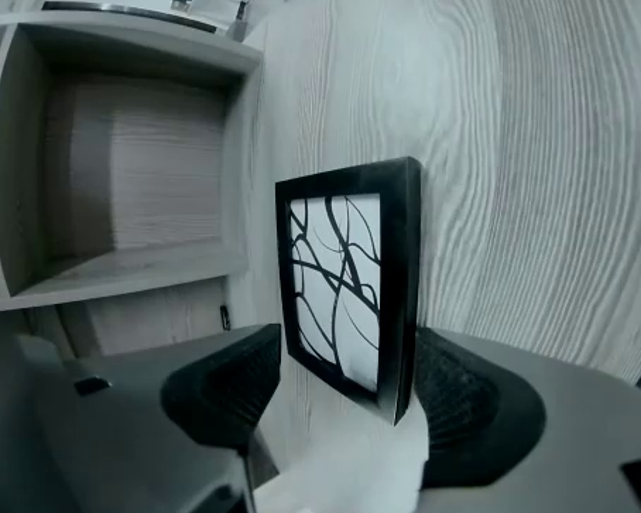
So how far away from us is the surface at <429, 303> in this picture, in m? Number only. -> 0.101
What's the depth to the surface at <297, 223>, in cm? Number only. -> 15.7
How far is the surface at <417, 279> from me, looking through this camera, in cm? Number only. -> 10.2
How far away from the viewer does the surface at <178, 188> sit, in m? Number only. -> 0.301
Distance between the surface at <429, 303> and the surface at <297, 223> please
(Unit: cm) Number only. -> 10.5
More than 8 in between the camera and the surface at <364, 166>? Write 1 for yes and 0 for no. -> 0
